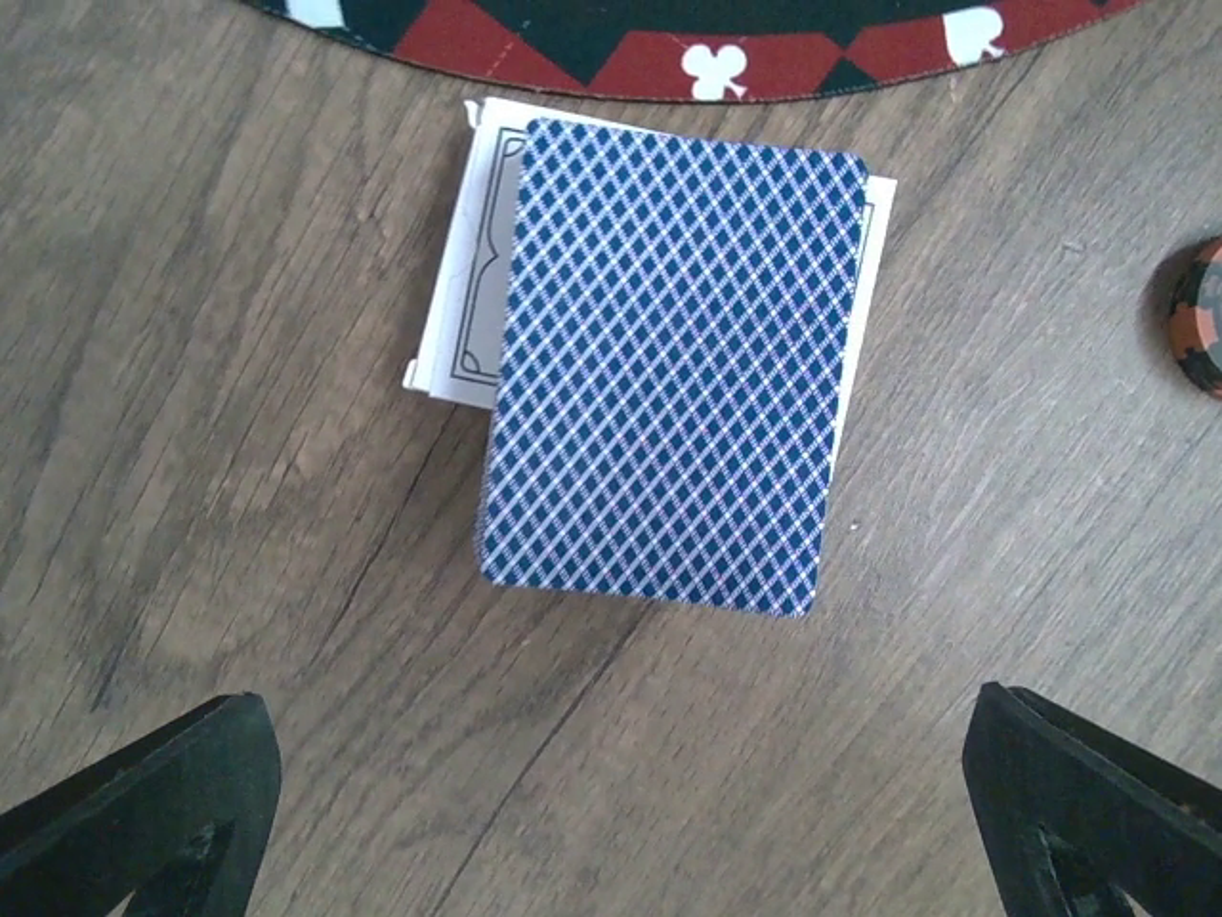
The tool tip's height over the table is 8.5 cm.
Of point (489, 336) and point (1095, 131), point (1095, 131) is lower.
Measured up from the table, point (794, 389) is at 4.0 cm.
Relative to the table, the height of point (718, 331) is 3.9 cm.
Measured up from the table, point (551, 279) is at 4.2 cm.
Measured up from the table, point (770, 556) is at 4.0 cm.
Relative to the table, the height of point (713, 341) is 3.9 cm.
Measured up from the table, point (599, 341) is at 4.0 cm.
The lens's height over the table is 17.8 cm.
